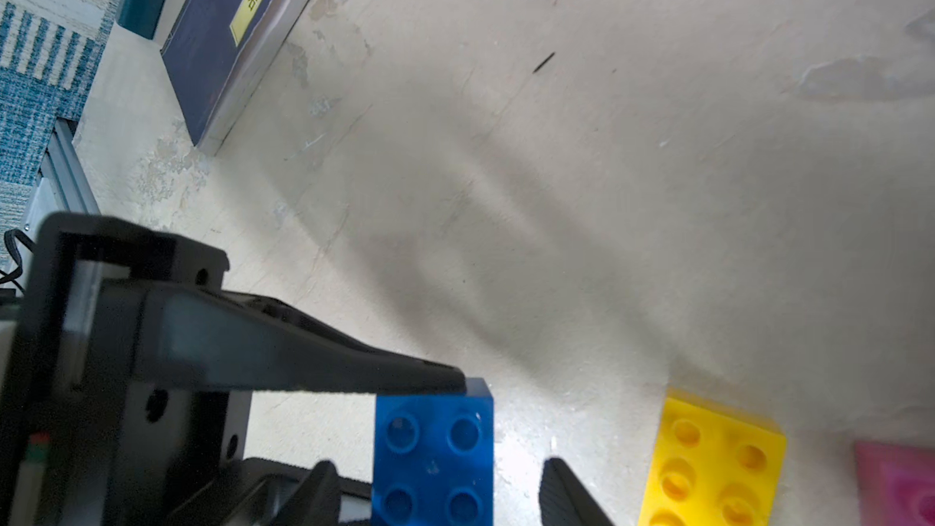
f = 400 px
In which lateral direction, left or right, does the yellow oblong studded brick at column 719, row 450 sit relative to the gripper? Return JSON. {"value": "right"}
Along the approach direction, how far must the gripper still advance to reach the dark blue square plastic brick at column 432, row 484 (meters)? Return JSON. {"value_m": 0.006}
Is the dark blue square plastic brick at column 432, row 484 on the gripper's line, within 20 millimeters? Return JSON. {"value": true}
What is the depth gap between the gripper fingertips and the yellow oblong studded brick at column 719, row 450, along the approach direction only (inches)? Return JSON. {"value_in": 0.9}
